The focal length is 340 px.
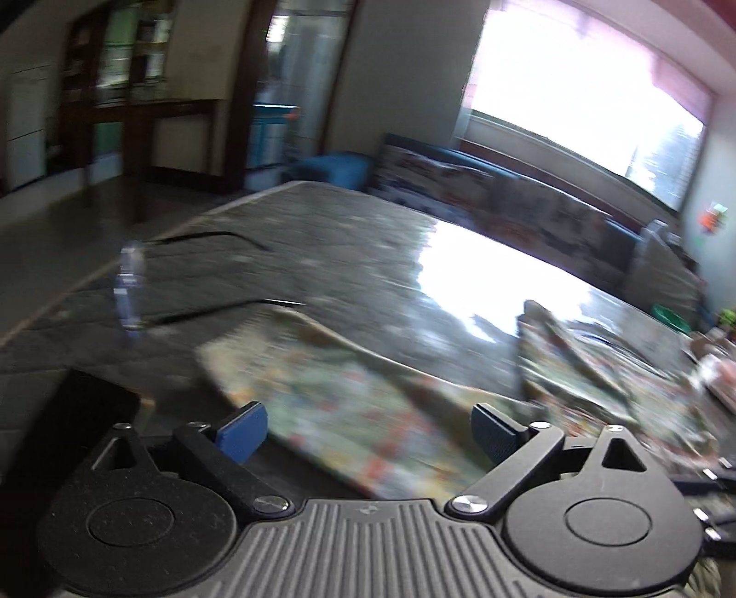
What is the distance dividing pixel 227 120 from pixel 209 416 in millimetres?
2606

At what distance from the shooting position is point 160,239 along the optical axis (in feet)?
1.126

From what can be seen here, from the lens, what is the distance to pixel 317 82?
3.181 meters

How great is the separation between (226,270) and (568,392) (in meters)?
0.356

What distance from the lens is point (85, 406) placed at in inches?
6.02

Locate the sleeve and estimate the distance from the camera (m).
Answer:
(340, 399), 0.224 m

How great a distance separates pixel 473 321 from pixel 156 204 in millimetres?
2561

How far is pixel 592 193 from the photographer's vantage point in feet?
6.831

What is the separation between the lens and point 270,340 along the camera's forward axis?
0.253 metres

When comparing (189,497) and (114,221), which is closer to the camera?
(189,497)

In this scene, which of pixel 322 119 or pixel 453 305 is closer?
pixel 453 305

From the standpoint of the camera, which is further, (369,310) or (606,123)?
(606,123)

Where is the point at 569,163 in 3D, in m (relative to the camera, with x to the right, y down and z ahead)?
(1.496, -1.204, 2.052)

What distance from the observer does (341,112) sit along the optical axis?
6.062 feet

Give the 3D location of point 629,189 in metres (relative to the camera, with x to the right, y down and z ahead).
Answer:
(2.057, -1.066, 1.980)

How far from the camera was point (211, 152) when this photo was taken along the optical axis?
2.203 m

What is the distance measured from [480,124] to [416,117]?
0.691 metres

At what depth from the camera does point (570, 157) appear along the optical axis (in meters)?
2.032
